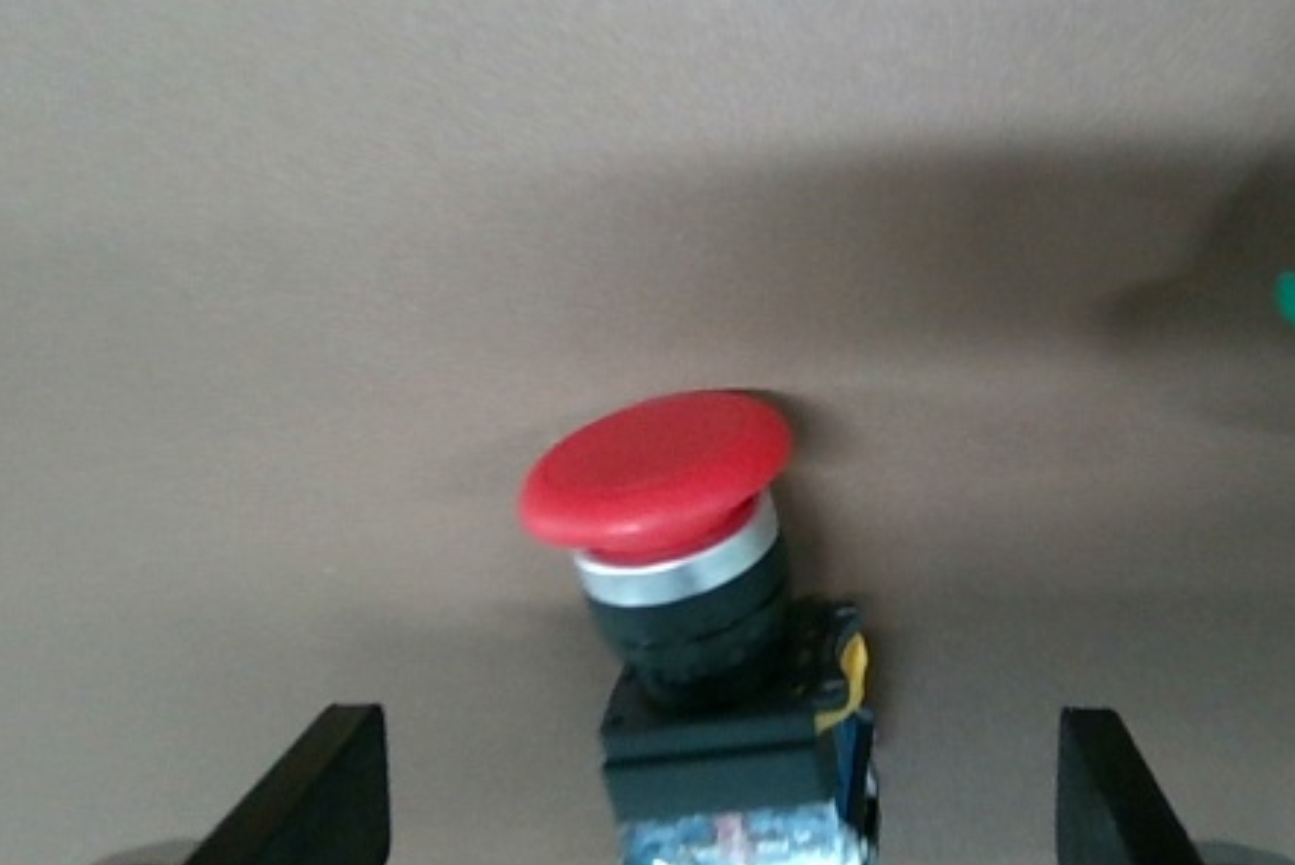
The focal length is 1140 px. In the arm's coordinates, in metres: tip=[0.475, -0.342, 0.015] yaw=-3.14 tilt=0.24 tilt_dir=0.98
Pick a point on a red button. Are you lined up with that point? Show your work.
Red button: pixel (654, 482)
Spot straight below the gripper: (725, 732)
Error right in the picture ≈ -0.008 m
Error up in the picture ≈ 0.039 m
Picture right, in the arm's axes = (cos(yaw), sin(yaw)) = (cos(-3.14), sin(-3.14)) = (-1.000, -0.002)
Picture up, in the arm's axes = (-sin(yaw), cos(yaw)) = (0.002, -1.000)
Move = error right * picture right + error up * picture up = -0.008 * (-1.000, -0.002) + 0.039 * (0.002, -1.000) = (0.008, -0.039) m
Target = tip + move = (0.475, -0.342) + (0.008, -0.039) = (0.483, -0.381) m
Distance to move = sqrt(0.008^2 + (-0.039)^2) = 0.040 m
Lined up (within 0.02 m)? 0.040 >= 0.02, so no
